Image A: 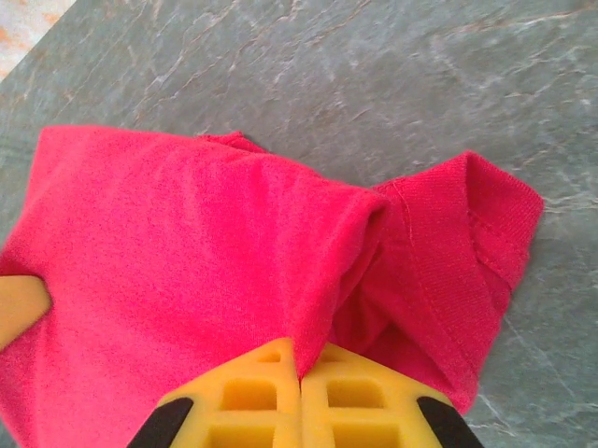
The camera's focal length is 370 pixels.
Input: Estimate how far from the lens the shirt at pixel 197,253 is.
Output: About 11.9 centimetres.
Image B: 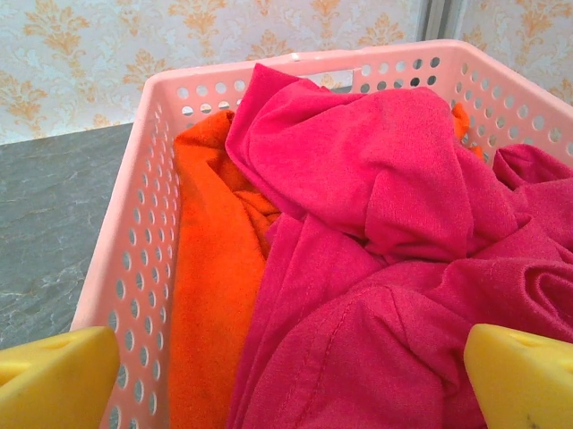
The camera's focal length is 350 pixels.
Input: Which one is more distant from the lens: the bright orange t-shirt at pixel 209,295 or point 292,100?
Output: Point 292,100.
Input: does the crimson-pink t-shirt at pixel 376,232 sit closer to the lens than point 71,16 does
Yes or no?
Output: Yes.
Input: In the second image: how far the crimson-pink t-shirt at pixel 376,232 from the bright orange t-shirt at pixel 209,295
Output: About 8.9 centimetres.
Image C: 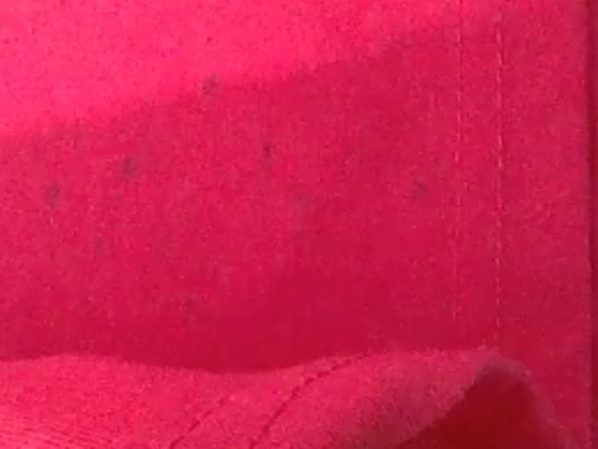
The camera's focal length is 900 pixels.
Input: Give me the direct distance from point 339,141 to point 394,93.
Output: About 1.2 centimetres.
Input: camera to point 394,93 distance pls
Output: About 14.5 centimetres.
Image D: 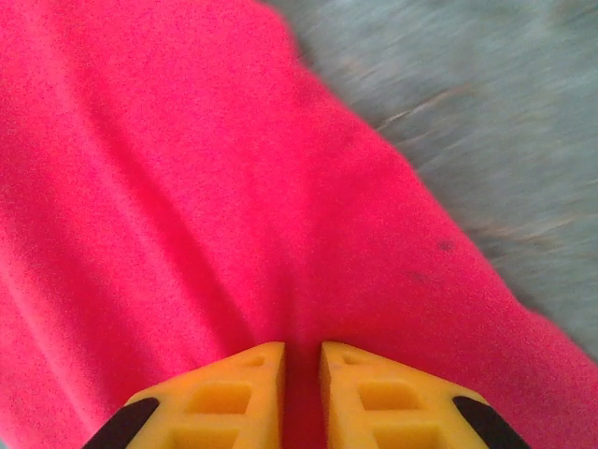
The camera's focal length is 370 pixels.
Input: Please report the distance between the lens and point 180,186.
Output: About 9.1 centimetres.
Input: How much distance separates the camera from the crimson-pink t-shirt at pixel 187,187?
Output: About 9.1 centimetres.
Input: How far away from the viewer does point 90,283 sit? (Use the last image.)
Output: About 10.4 centimetres.
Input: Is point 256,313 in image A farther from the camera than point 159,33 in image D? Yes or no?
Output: Yes.
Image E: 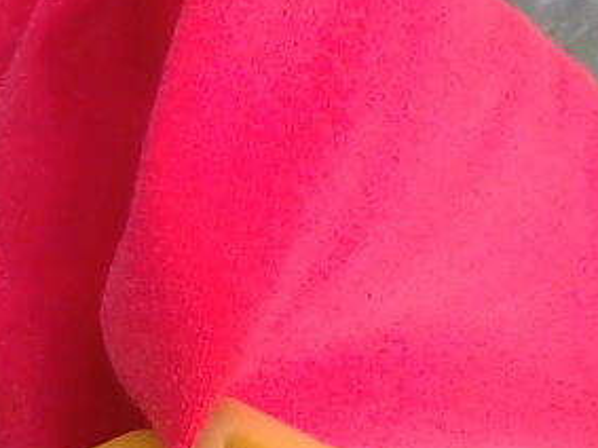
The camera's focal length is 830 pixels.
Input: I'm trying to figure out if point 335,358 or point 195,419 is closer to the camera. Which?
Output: Point 195,419.
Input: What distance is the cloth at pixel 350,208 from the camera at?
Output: About 11.2 centimetres.
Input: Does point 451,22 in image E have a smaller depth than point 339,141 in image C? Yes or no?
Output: Yes.
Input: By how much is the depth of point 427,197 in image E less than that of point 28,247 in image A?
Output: 2.2 centimetres.
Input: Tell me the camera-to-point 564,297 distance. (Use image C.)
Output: About 13.4 centimetres.
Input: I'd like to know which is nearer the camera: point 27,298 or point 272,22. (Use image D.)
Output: Point 272,22.
